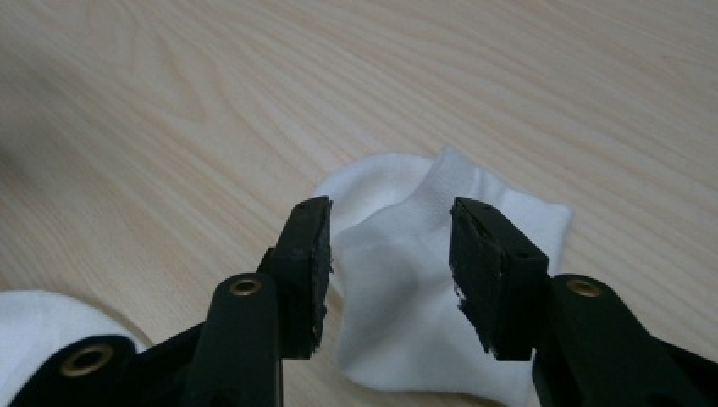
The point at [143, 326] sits 14 cm from the camera.
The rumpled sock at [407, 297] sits 12 cm from the camera.
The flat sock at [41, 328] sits 14 cm from the camera.
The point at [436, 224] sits 14 cm from the camera.
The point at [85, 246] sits 16 cm from the camera.
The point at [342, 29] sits 21 cm from the camera.
